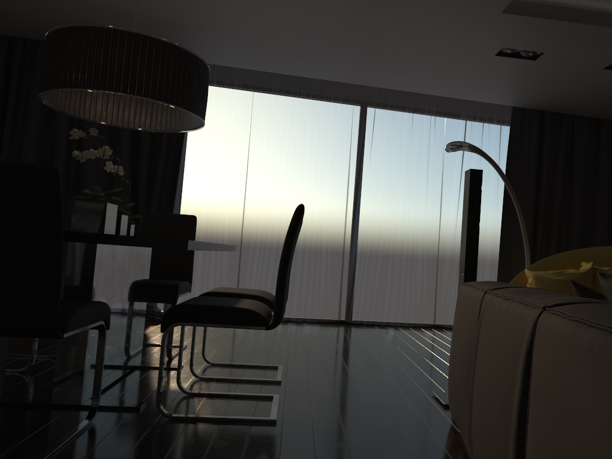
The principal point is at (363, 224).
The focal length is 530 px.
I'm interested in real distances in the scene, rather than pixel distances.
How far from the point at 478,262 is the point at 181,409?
431 cm

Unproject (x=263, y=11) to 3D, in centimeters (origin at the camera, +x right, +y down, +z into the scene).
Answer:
(-74, -157, 389)

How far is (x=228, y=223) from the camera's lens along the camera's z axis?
5.51 metres

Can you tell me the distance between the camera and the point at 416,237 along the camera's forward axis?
5980mm

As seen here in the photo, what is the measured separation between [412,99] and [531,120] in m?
1.36

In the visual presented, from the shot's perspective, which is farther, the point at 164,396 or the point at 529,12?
the point at 529,12

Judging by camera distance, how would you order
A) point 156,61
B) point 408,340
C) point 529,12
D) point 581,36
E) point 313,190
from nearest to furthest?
1. point 156,61
2. point 529,12
3. point 581,36
4. point 408,340
5. point 313,190

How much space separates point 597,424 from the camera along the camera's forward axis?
0.78 metres

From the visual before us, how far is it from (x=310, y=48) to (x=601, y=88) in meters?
2.76

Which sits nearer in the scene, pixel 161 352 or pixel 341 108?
pixel 161 352

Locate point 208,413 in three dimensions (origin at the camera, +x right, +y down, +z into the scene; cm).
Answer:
(-69, 84, 234)

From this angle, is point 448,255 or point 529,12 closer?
point 529,12

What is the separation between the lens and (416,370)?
11.8ft

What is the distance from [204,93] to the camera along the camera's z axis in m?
2.80

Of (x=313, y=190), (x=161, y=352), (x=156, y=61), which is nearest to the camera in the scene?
(x=161, y=352)

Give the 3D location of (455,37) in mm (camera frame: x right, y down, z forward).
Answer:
(713, -1457, 4097)

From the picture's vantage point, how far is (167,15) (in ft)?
13.4

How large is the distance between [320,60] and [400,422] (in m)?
3.42

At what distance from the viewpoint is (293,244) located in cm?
237

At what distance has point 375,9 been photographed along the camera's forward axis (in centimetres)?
374

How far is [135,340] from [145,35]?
1.67 metres

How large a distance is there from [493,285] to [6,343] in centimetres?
199

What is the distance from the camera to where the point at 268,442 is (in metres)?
2.04
